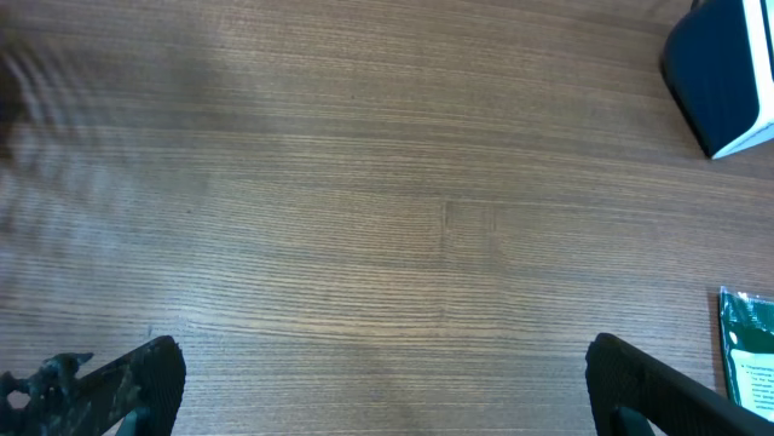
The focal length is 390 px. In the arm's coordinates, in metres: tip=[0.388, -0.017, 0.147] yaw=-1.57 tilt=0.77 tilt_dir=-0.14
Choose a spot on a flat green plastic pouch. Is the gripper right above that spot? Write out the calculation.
Flat green plastic pouch: pixel (749, 351)
Where the gripper would land: (350, 348)
Error right in the image ≈ 0.290 m
Error up in the image ≈ 0.000 m
Image right, in the arm's axes = (cos(yaw), sin(yaw)) = (cos(-1.57), sin(-1.57)) = (0.001, -1.000)
Image up, in the arm's axes = (-sin(yaw), cos(yaw)) = (1.000, 0.001)
Move = error right × image right + error up × image up = 0.290 × (0.001, -1.000) + 0.000 × (1.000, 0.001) = (0.000, -0.290) m
Goal = tip + move = (0.388, -0.017) + (0.000, -0.290) = (0.388, -0.307) m
Length of the move = √(0.000² + (-0.290)²) = 0.290 m
Lined up (within 0.02 m)? 0.290 ≥ 0.02, so no
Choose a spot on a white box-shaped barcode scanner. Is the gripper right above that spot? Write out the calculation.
White box-shaped barcode scanner: pixel (726, 73)
Where the gripper would land: (350, 348)
Error right in the image ≈ 0.266 m
Error up in the image ≈ 0.196 m
Image right, in the arm's axes = (cos(yaw), sin(yaw)) = (cos(-1.57), sin(-1.57)) = (0.001, -1.000)
Image up, in the arm's axes = (-sin(yaw), cos(yaw)) = (1.000, 0.001)
Move = error right × image right + error up × image up = 0.266 × (0.001, -1.000) + 0.196 × (1.000, 0.001) = (0.196, -0.266) m
Goal = tip + move = (0.388, -0.017) + (0.196, -0.266) = (0.584, -0.283) m
Length of the move = √(0.196² + (-0.266)²) = 0.330 m
Lined up (within 0.02 m)? 0.330 ≥ 0.02, so no
